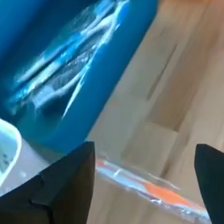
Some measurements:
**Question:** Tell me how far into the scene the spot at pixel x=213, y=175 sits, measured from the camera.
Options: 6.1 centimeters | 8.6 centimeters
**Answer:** 8.6 centimeters

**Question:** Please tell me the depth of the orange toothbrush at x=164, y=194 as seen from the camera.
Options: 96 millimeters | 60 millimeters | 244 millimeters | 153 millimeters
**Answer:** 244 millimeters

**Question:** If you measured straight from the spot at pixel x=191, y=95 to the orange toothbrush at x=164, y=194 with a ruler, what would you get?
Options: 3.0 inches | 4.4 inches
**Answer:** 4.4 inches

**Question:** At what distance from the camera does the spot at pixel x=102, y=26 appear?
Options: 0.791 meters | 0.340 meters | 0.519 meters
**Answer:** 0.340 meters

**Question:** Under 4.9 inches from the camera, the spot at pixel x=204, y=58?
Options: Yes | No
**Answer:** No

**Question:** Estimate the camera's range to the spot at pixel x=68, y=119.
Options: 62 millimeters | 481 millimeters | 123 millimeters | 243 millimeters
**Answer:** 243 millimeters

